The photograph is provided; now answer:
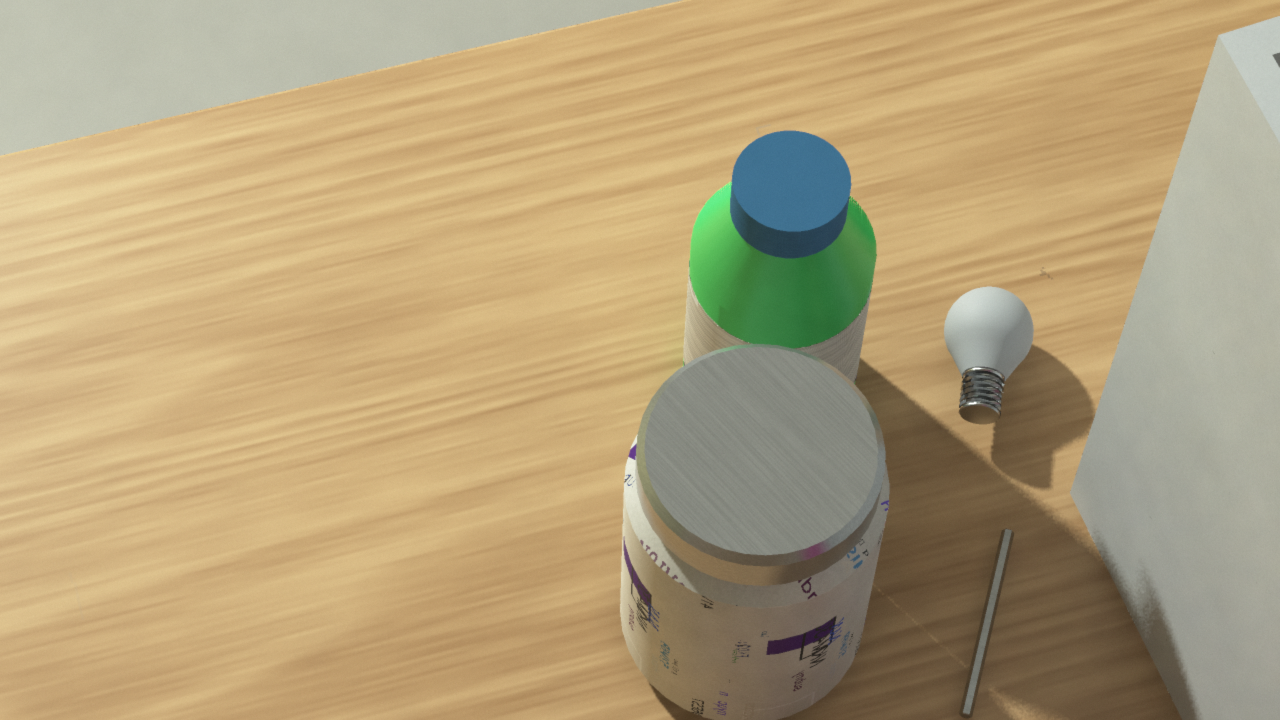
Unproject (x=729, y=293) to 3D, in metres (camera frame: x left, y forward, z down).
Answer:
(-0.023, 0.772, -0.017)

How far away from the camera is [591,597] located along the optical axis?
816 mm

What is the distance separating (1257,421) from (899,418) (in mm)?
172

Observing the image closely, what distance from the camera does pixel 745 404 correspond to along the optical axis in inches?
28.81

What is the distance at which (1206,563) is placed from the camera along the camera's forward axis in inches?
29.42

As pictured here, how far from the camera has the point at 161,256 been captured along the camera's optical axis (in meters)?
0.865

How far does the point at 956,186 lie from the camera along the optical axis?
0.882 meters

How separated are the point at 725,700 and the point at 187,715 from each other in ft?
0.470

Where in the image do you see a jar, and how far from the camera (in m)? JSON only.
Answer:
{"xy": [751, 532], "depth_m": 0.715}

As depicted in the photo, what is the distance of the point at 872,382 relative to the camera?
2.789ft

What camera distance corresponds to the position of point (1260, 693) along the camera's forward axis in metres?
0.739

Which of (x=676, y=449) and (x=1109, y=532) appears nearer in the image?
(x=676, y=449)

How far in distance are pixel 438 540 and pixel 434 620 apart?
0.94 inches

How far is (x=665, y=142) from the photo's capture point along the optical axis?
0.887 m

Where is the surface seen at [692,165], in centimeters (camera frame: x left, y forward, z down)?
(-1.5, 88.4, -5.7)

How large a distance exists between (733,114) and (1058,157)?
9.7cm

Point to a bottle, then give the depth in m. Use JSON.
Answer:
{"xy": [782, 256], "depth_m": 0.759}

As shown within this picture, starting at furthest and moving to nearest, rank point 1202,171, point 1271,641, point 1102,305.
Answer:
point 1102,305 > point 1271,641 > point 1202,171

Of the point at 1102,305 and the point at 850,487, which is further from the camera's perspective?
the point at 1102,305
